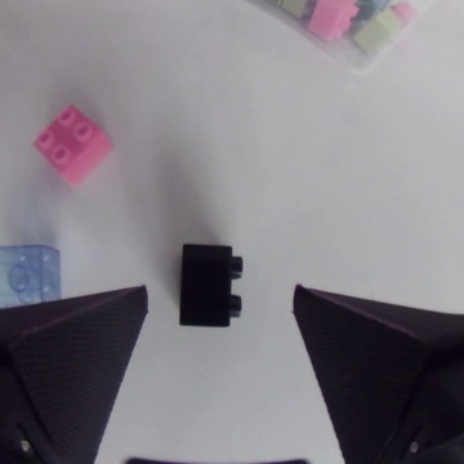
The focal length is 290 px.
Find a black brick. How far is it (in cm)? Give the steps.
Location: (208, 285)
Endpoints: (210, 327), (212, 246)
Apparent size = sqrt((212 - 210)**2 + (327 - 246)**2) = 81 px
True size ~ 3.1 cm
Distance from the camera = focal length * true size / apparent size = 290 * 3.1 / 81 = 11.1 cm
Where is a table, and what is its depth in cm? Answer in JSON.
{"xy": [442, 168], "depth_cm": 16.6}
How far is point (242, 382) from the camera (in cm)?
12.8
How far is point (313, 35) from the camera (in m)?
0.18
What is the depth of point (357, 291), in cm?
14.2
